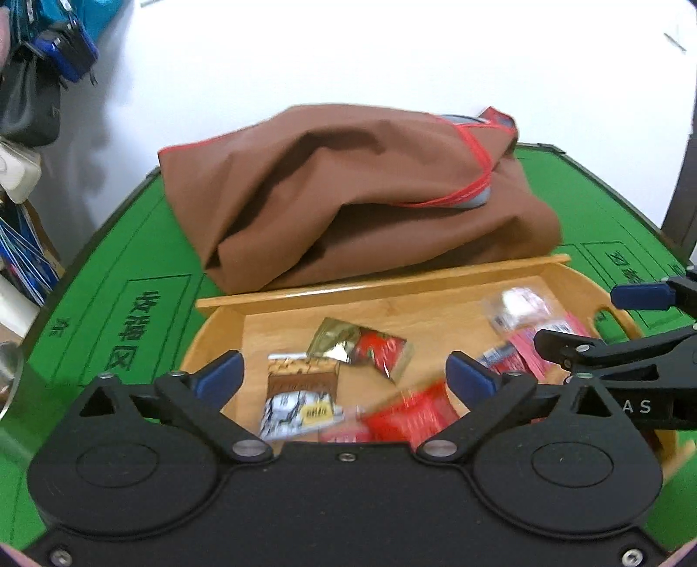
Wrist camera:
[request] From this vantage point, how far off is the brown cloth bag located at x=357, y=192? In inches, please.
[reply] About 8.7 in from the camera.
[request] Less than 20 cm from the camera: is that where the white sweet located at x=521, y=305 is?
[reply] no
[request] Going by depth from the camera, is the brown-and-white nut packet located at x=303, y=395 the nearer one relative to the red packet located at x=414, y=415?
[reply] no
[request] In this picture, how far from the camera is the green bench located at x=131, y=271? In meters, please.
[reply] Depth: 0.357 m.
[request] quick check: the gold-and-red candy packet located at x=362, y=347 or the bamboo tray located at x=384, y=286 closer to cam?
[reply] The gold-and-red candy packet is closest.
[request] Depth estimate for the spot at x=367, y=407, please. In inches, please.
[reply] 8.2 in from the camera.
